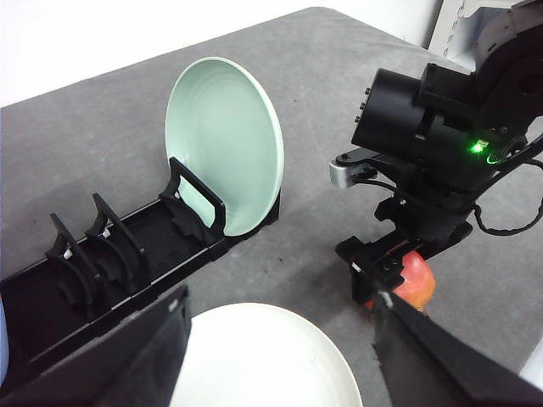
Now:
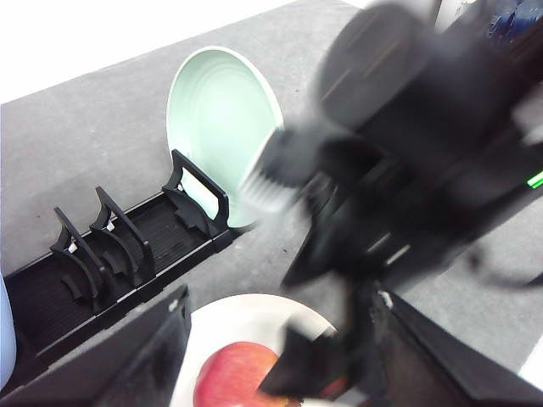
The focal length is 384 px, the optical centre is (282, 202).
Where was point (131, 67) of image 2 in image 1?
[130, 74]
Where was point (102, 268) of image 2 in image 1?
[97, 275]
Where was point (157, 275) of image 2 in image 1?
[152, 282]
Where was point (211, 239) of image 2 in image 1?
[207, 247]
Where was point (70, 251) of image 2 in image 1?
[65, 257]
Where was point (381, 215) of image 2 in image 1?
moved
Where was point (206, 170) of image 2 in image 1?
[203, 177]
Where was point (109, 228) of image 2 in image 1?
[104, 235]
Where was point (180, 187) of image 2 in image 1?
[177, 195]
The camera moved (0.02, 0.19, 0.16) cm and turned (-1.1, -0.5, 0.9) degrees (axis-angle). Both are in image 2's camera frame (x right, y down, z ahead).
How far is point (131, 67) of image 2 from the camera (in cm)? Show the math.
Same point in image 1: (130, 74)
Lens distortion: small
With the camera's turn undone = (130, 74) rotated by (1.1, 0.5, -0.9) degrees = (131, 69)
Disparity in y = 69 − 67 = 2 px, too small to triangulate
Depth by eye ≈ 72.8 cm
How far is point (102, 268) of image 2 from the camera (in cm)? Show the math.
Same point in image 1: (97, 275)
Lens distortion: small
With the camera's turn undone = (97, 275) rotated by (1.1, 0.5, -0.9) degrees = (103, 270)
Disparity in y = 270 − 268 = 2 px, too small to triangulate
Depth by eye ≈ 36.3 cm
